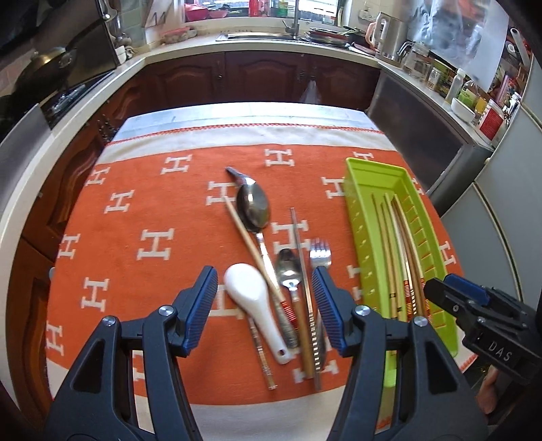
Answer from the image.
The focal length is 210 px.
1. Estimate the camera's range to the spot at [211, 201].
Approximately 28.2 cm.
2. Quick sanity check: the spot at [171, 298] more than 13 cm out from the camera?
Yes.
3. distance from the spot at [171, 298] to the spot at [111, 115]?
Approximately 60.7 cm.
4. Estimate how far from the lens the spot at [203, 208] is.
Approximately 27.4 cm.
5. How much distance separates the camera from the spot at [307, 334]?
Approximately 17.8 cm.
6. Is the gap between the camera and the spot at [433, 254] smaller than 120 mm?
No.
